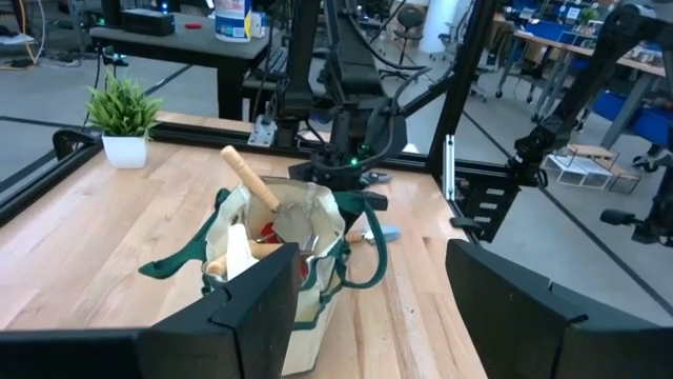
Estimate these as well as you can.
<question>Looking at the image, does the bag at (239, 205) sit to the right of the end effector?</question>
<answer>No</answer>
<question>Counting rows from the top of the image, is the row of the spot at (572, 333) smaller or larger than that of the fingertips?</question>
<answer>Larger</answer>
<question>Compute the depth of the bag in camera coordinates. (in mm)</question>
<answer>Approximately 378 millimetres</answer>
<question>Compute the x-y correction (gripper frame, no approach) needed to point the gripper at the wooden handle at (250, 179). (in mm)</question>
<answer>114 millimetres to the left, 65 millimetres down</answer>
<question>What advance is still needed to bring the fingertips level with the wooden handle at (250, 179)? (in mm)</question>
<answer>Approximately 280 millimetres</answer>
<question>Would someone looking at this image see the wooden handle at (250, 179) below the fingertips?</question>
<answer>No</answer>
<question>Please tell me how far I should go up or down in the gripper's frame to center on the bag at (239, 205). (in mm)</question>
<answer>87 millimetres down</answer>
